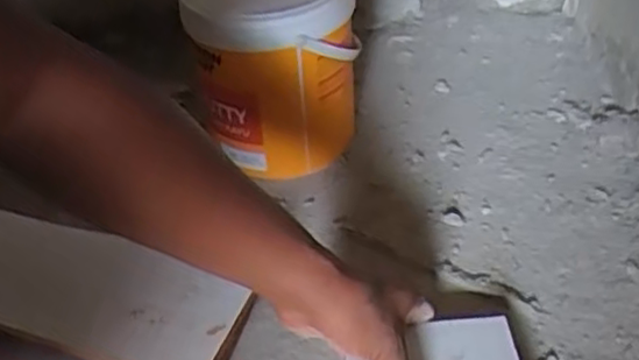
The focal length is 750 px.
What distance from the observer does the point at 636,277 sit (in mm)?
599

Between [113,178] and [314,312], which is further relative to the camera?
[314,312]

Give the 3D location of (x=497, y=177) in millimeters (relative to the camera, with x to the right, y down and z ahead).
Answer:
(161, -2, 700)

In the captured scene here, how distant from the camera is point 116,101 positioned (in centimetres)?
35.6

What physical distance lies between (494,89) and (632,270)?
272mm

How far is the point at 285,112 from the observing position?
2.213ft

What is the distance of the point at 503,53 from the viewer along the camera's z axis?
87.5cm

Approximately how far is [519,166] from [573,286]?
146 millimetres

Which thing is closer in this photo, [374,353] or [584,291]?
[374,353]

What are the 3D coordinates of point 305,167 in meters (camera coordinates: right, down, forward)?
(-0.014, -0.012, 0.725)

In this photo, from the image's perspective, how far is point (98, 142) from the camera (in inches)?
14.34

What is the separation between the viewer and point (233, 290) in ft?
1.692

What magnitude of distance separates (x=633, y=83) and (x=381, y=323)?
0.402 meters

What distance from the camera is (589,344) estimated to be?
551mm

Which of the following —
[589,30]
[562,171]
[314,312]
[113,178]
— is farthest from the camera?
[589,30]

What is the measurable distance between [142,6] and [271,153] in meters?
0.328

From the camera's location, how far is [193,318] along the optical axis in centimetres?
51.1

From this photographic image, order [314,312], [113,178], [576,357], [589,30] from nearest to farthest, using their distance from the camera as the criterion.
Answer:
[113,178]
[314,312]
[576,357]
[589,30]

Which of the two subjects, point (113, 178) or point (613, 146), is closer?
point (113, 178)

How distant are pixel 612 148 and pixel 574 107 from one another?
3.27 inches

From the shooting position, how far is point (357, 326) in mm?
467

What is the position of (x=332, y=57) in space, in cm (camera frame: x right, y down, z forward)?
(1.1, -10.6, 65.9)

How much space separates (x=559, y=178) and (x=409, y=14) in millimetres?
362
